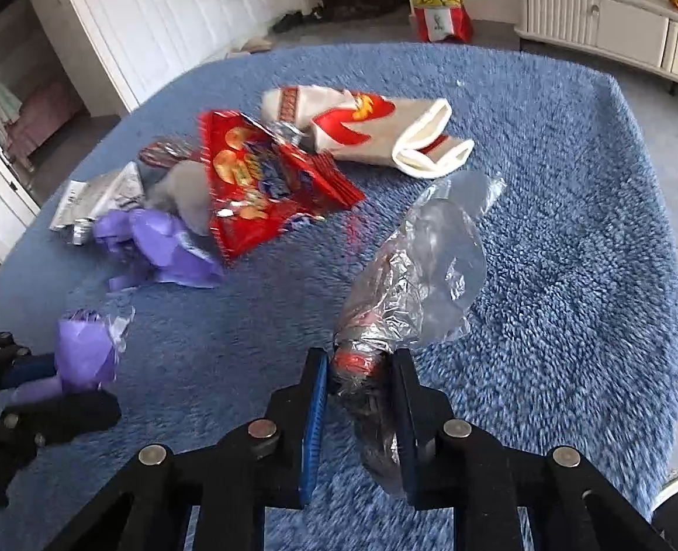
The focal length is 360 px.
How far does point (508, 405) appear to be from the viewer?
4.45 inches

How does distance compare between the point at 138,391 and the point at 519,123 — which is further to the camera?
the point at 519,123

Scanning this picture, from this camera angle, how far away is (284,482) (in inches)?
2.63

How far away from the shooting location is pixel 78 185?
0.880 ft

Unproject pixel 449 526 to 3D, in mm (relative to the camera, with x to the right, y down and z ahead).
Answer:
(36, 85, 96)

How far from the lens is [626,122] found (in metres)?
0.172

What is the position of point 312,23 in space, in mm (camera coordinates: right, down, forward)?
(-204, -1721, 2031)

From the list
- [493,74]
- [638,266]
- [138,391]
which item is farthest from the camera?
[493,74]

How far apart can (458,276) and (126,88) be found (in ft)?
6.779

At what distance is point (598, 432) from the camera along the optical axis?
9.5 centimetres

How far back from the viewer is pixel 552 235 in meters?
0.146

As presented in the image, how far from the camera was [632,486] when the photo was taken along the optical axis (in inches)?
3.07

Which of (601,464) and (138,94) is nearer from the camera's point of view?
(601,464)

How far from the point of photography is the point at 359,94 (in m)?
0.207

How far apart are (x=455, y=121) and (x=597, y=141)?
0.096 m

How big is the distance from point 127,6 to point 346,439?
2.166 meters

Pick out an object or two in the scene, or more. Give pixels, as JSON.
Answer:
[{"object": "crushed clear plastic bottle", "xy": [416, 273]}]

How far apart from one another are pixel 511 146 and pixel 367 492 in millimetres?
194
